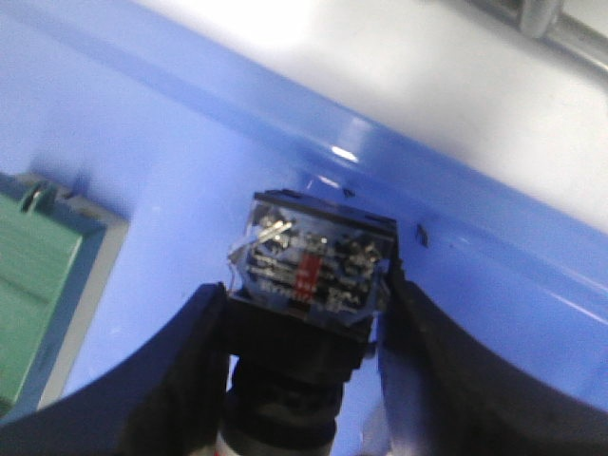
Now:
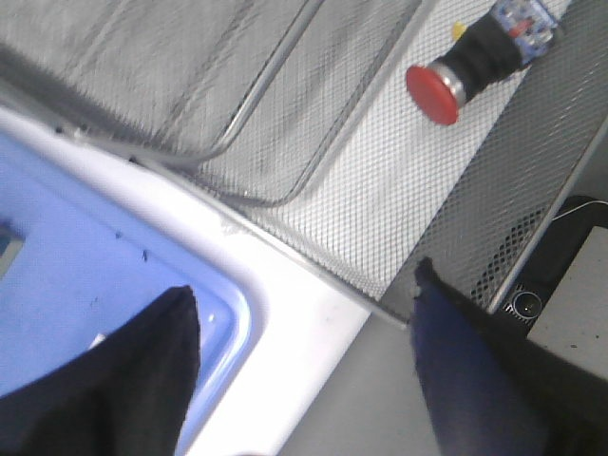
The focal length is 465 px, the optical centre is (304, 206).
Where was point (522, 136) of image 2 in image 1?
out of view
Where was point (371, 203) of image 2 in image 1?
out of view
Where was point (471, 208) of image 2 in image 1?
out of view
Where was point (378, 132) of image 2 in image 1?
out of view
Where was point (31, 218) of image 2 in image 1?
[138, 162]
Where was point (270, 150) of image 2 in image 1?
out of view
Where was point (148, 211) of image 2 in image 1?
[413, 120]
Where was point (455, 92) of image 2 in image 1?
out of view
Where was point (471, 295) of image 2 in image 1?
out of view
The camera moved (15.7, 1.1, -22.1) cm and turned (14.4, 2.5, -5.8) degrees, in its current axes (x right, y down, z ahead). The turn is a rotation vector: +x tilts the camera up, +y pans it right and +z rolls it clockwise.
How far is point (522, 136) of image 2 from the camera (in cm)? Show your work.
In image 1: out of view, so can't triangulate
Estimated depth ≈ 31.2 cm
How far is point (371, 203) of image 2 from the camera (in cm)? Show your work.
In image 1: out of view, so can't triangulate
Estimated depth ≈ 36.0 cm
